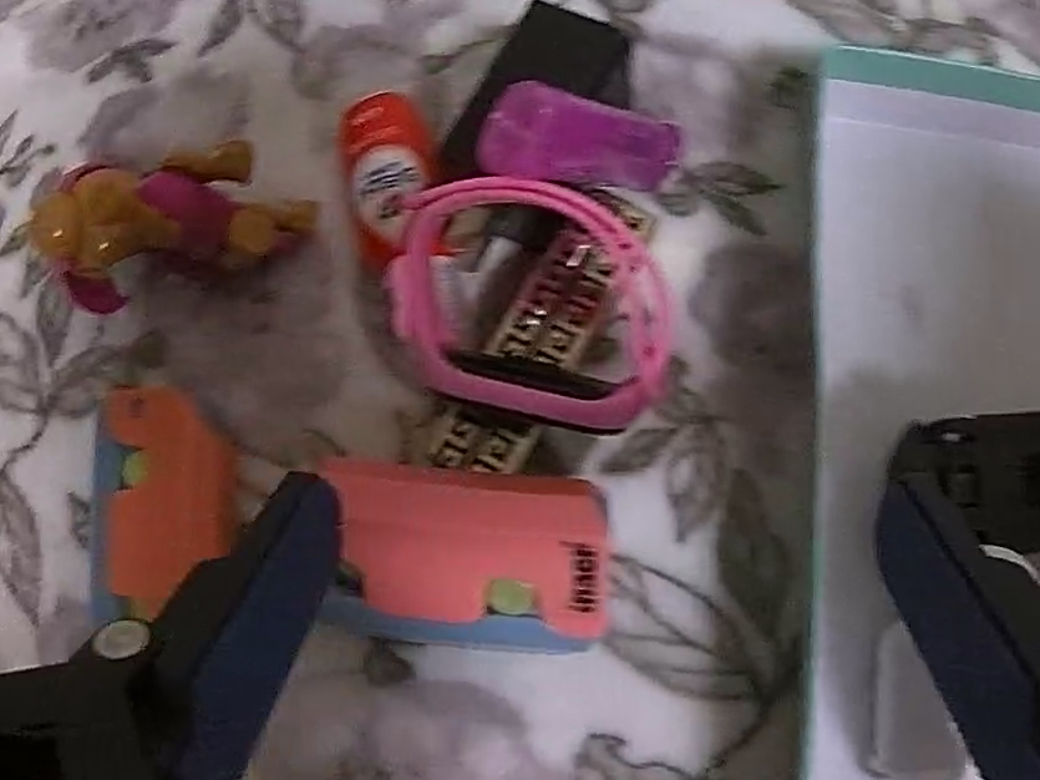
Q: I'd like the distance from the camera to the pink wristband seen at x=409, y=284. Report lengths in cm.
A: 16.0 cm or so.
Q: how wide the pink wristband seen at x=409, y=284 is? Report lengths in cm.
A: roughly 6.2 cm
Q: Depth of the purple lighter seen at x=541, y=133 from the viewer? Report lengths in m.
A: Roughly 0.144 m from the viewpoint.
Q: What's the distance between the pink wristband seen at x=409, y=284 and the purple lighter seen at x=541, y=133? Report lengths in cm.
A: roughly 4.4 cm
